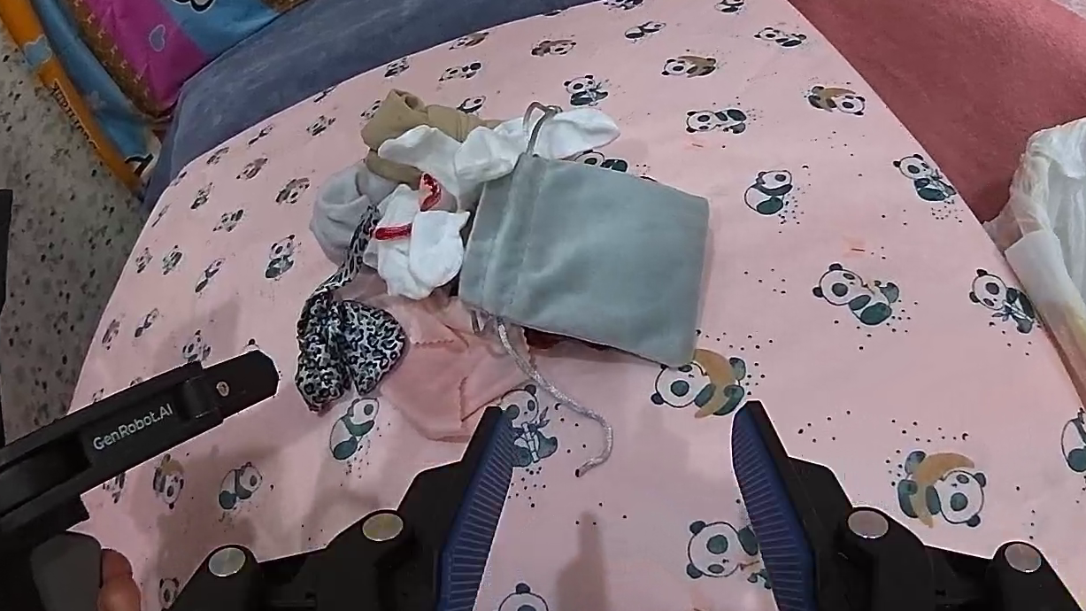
Input: For a two-finger grasp, how wide is the grey plush drawstring pouch?
Options: 0.186 m | 0.092 m
Output: 0.092 m
Input: depth from camera for the grey plush drawstring pouch
Options: 0.210 m | 0.450 m
Output: 0.210 m
